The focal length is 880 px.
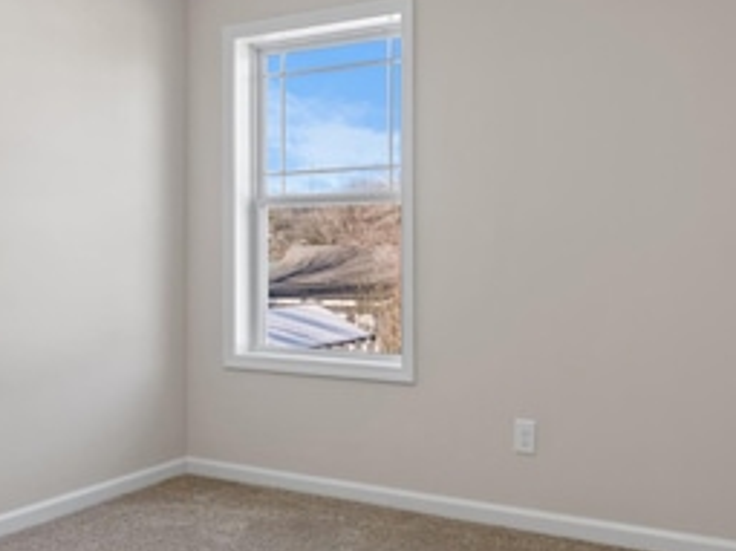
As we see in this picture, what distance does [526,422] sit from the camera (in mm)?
3497

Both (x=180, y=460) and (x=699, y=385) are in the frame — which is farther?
(x=180, y=460)

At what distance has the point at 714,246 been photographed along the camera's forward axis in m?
3.13

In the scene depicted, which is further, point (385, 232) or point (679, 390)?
point (385, 232)

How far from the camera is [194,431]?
4327mm

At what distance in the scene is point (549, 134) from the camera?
342 centimetres

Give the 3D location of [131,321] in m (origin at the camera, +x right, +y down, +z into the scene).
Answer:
(-1.08, 0.21, 4.01)

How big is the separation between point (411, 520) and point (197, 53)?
7.86 feet

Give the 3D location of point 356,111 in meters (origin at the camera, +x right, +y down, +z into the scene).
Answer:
(-0.05, -0.75, 4.00)

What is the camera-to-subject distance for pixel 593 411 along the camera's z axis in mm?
3362

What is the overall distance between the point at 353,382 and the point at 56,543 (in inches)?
53.3

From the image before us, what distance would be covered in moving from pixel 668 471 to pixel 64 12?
299 cm

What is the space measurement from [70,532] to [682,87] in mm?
2849

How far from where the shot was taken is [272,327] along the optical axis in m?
4.30

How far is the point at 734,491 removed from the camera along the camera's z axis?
3128 mm

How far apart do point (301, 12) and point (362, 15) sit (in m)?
0.32

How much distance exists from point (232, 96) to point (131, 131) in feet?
1.65

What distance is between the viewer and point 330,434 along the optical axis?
3949 mm

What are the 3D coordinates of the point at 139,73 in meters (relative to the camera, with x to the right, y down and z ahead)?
(-1.05, -0.93, 4.03)

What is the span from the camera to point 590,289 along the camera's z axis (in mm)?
3355
